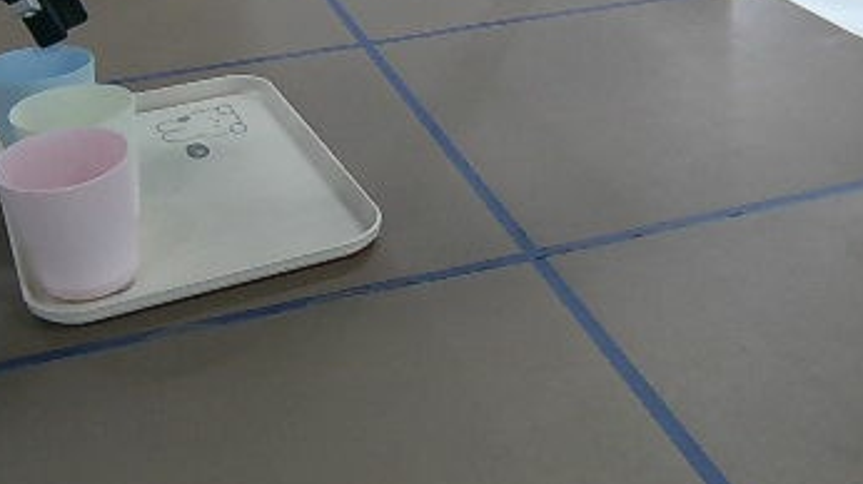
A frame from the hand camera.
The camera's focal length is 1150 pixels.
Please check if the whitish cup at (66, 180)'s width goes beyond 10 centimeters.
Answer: nope
